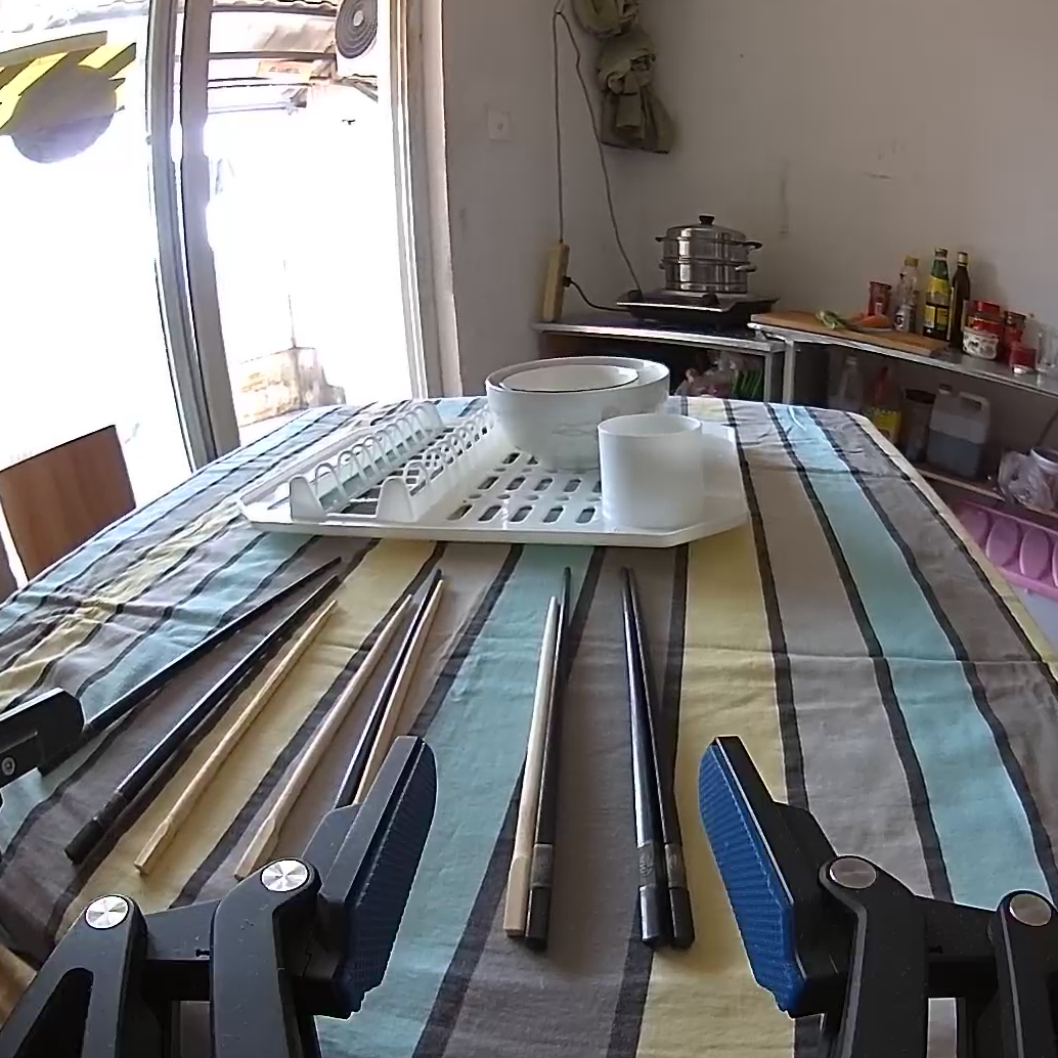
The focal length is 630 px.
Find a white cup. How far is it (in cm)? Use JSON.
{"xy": [649, 454], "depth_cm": 37.4}
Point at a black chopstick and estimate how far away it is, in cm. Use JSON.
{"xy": [166, 755], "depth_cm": 23.9}
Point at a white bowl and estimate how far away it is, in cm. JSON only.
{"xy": [553, 423], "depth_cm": 46.9}
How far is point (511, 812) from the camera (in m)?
0.222
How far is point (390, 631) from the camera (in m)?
0.323
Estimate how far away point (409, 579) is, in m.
0.377
